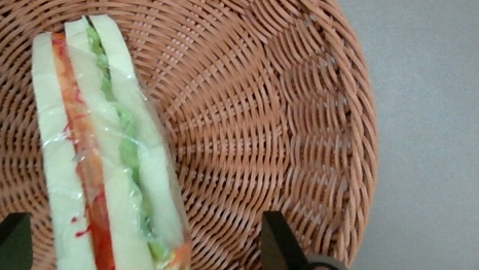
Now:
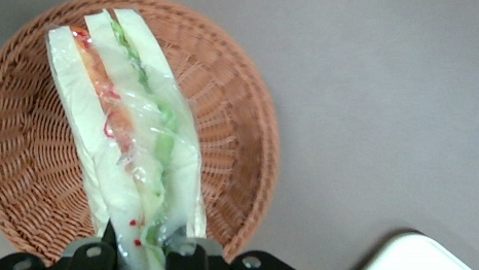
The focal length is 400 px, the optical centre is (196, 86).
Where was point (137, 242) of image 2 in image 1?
moved
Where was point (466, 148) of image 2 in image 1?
out of view
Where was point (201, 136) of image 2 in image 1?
[234, 129]
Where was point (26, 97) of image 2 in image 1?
out of view
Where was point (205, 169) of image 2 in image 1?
[241, 182]
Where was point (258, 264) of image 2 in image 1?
on the gripper
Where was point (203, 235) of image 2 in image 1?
moved
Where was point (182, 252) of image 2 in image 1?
on the gripper
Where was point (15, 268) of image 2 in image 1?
on the gripper
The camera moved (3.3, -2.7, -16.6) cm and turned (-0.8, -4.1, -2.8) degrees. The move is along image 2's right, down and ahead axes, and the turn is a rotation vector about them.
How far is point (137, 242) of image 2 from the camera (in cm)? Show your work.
Match in image 1: it moved, so can't triangulate
Estimated depth ≈ 12.5 cm
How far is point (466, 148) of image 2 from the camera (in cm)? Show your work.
Match in image 1: out of view, so can't triangulate
Estimated depth ≈ 41.2 cm
